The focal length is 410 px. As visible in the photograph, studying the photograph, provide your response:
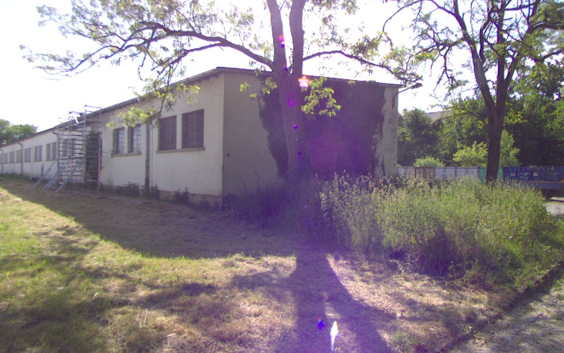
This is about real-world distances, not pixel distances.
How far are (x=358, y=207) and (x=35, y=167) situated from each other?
1571 inches

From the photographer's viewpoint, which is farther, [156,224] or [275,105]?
[275,105]

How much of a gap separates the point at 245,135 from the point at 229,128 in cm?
70

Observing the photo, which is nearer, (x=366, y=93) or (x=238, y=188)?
(x=238, y=188)

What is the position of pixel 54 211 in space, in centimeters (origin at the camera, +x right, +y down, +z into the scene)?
(-672, 99, 1245)

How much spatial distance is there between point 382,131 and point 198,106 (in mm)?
8697

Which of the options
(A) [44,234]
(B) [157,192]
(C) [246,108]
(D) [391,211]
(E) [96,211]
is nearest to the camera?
(D) [391,211]

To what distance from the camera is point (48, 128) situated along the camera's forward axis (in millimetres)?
33678

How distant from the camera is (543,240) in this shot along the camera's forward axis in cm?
831

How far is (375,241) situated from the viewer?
735 centimetres

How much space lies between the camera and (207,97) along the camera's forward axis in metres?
14.4

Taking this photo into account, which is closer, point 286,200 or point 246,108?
point 286,200

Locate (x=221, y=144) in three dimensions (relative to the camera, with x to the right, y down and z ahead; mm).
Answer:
(-1994, -1001, 13649)

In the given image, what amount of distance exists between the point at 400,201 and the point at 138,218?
287 inches

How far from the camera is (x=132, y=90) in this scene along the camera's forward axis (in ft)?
46.9

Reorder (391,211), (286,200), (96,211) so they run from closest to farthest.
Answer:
1. (391,211)
2. (286,200)
3. (96,211)

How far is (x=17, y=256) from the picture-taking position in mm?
6288

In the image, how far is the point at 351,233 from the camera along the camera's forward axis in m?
7.86

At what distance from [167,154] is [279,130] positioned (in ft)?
16.4

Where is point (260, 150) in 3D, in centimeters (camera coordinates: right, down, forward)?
(-76, -89, 1454)

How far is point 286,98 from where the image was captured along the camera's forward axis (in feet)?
38.5

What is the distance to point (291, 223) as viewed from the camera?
31.3 ft

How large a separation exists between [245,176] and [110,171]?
1148cm
